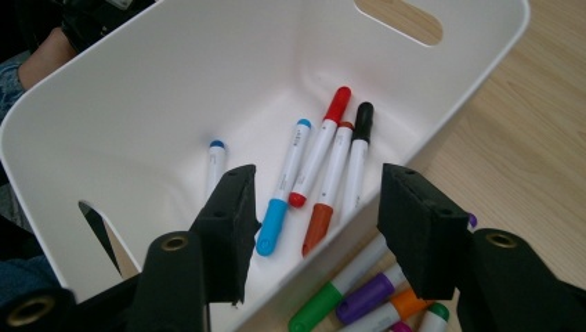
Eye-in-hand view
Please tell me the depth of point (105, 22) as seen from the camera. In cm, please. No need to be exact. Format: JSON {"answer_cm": 29}
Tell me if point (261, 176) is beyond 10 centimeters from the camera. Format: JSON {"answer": true}
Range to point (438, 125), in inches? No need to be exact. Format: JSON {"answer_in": 5}
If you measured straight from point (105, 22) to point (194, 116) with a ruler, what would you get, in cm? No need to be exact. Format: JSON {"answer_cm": 13}
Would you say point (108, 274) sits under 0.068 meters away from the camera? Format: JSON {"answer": false}
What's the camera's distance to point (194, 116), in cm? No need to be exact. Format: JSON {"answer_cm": 27}
